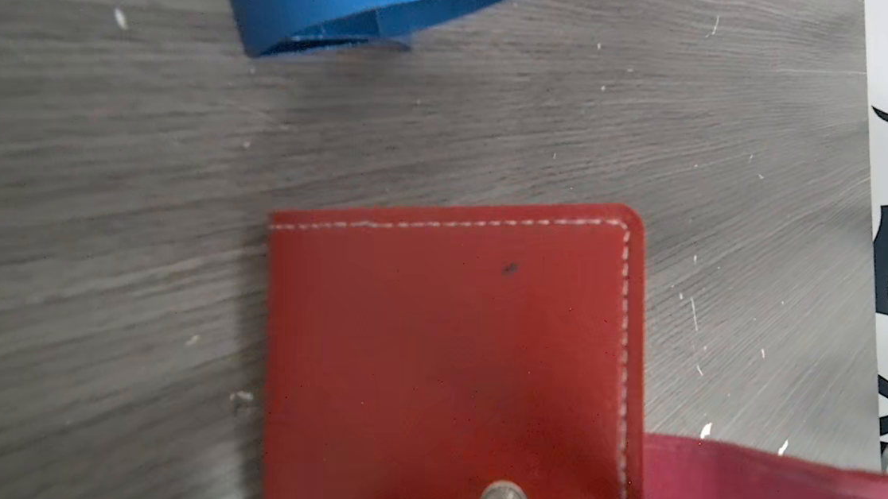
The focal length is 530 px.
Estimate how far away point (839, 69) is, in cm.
43.2
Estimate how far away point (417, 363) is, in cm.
10.1
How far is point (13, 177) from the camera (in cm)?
8.6
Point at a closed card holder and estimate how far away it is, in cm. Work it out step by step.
Pixel: (449, 338)
Endpoints: (262, 493), (638, 493)
Span in pixels = 638 - 262 = 376 px
Actual span ≈ 7.4 cm
Depth = focal length × actual span / span in pixels = 530 × 7.4 / 376 = 10.4 cm
